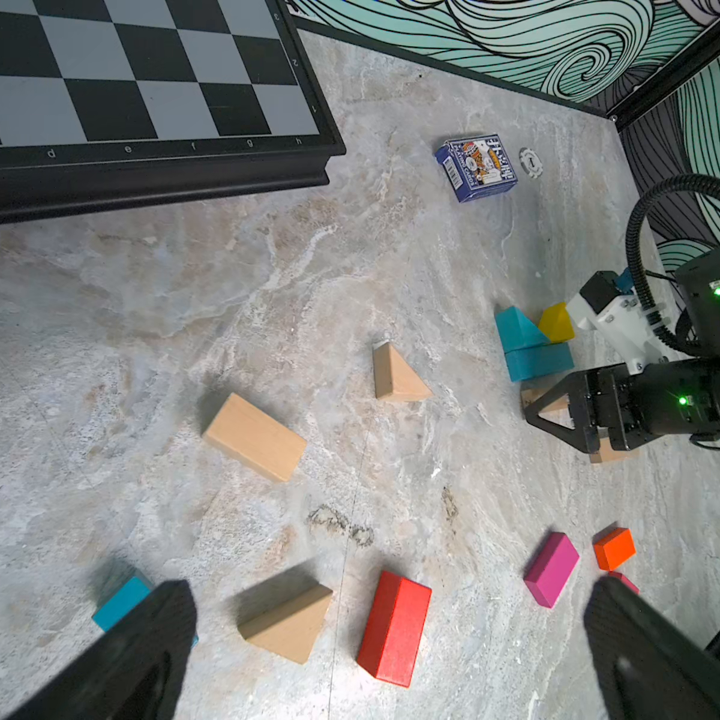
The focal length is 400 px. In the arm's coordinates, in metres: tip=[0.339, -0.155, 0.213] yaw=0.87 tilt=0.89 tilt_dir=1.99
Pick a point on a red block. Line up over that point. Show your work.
Red block: at (388, 653)
Where the gripper would land: (243, 537)
Error right in the picture ≈ 0.096 m
Error up in the picture ≈ -0.070 m
Picture right, in the arm's axes = (cos(yaw), sin(yaw)) = (cos(0.87), sin(0.87)) = (0.645, 0.764)
Picture up, in the arm's axes = (-sin(yaw), cos(yaw)) = (-0.764, 0.645)
Move = error right * picture right + error up * picture up = 0.096 * (0.645, 0.764) + (-0.070) * (-0.764, 0.645) = (0.115, 0.028) m
Goal = tip + move = (0.339, -0.155) + (0.115, 0.028) = (0.454, -0.127) m
Length of the move = sqrt(0.115^2 + 0.028^2) = 0.118 m
Lined up before the move (within 0.02 m)? 0.118 >= 0.02, so no
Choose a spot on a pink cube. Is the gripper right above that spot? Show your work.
Pink cube: at (552, 568)
Where the gripper would land: (243, 537)
Error right in the picture ≈ 0.274 m
Error up in the picture ≈ -0.035 m
Picture right, in the arm's axes = (cos(yaw), sin(yaw)) = (cos(0.87), sin(0.87)) = (0.645, 0.764)
Picture up, in the arm's axes = (-sin(yaw), cos(yaw)) = (-0.764, 0.645)
Move = error right * picture right + error up * picture up = 0.274 * (0.645, 0.764) + (-0.035) * (-0.764, 0.645) = (0.203, 0.187) m
Goal = tip + move = (0.339, -0.155) + (0.203, 0.187) = (0.542, 0.032) m
Length of the move = sqrt(0.203^2 + 0.187^2) = 0.276 m
Lined up (within 0.02 m)? 0.276 >= 0.02, so no
